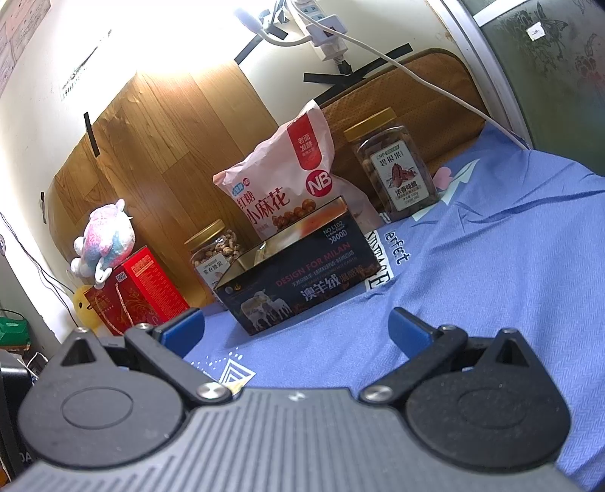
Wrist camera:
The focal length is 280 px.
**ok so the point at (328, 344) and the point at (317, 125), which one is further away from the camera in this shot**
the point at (317, 125)

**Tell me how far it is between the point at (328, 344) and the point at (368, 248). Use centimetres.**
12.4 cm

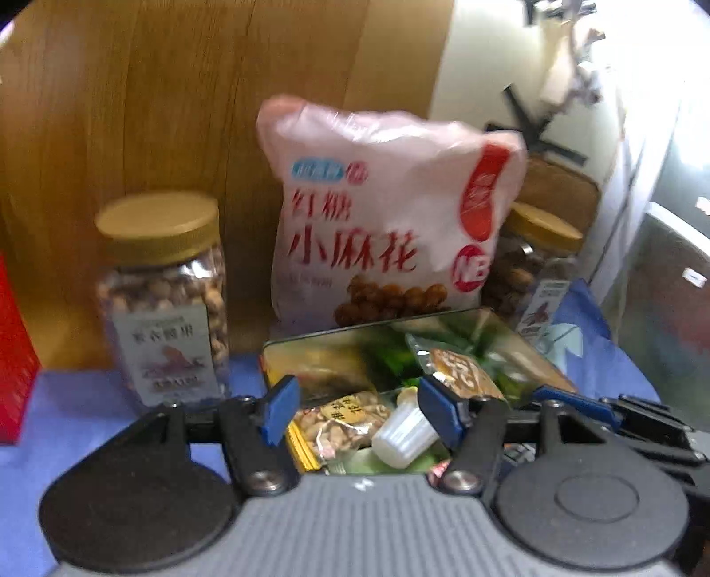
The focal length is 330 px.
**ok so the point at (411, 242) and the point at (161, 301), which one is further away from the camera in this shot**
the point at (411, 242)

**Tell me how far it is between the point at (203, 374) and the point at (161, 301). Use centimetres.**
6.8 cm

